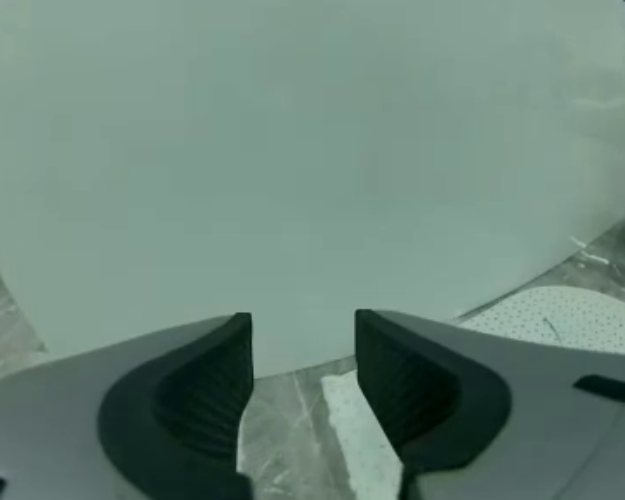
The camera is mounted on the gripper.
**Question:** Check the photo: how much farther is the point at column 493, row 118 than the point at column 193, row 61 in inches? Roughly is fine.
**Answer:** Approximately 4 in

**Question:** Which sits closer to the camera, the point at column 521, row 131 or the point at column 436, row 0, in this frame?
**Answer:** The point at column 436, row 0

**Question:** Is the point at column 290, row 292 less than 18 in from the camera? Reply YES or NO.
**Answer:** YES

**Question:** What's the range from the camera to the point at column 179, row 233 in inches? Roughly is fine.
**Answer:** Approximately 11 in

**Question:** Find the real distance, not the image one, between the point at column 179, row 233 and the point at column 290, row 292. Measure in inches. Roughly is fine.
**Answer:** Approximately 6 in

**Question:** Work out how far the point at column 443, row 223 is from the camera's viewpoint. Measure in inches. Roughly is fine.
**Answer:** Approximately 13 in

